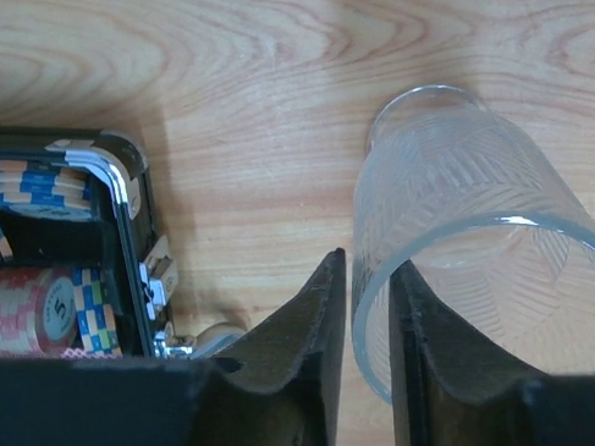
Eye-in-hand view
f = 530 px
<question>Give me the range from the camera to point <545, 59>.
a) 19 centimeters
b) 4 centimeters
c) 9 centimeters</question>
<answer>a</answer>
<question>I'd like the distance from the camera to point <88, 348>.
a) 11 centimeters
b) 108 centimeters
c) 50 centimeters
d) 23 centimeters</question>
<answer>d</answer>
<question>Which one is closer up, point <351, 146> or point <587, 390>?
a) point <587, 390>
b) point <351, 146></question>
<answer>a</answer>
